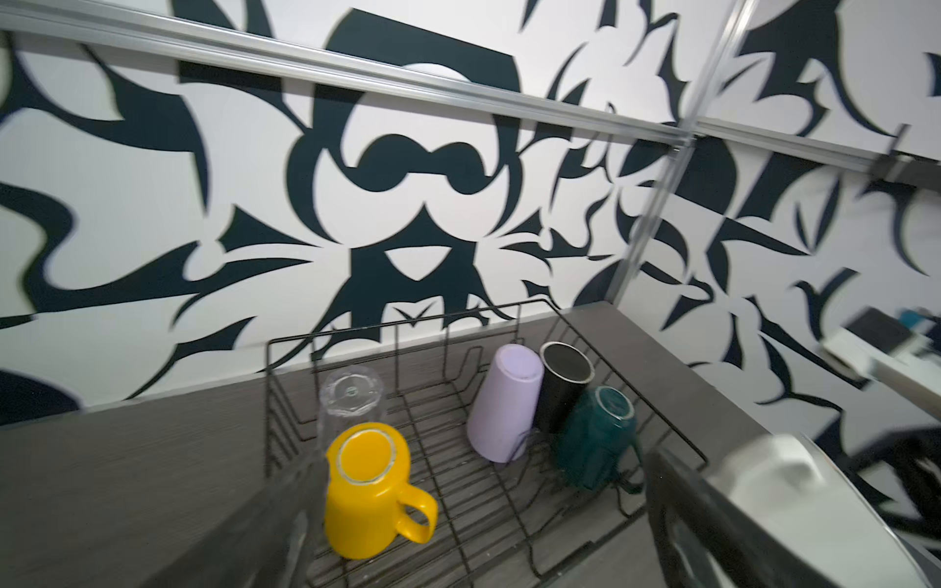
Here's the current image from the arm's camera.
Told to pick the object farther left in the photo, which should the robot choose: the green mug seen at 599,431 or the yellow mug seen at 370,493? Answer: the yellow mug
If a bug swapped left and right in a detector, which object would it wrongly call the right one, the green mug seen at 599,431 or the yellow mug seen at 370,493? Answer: the yellow mug
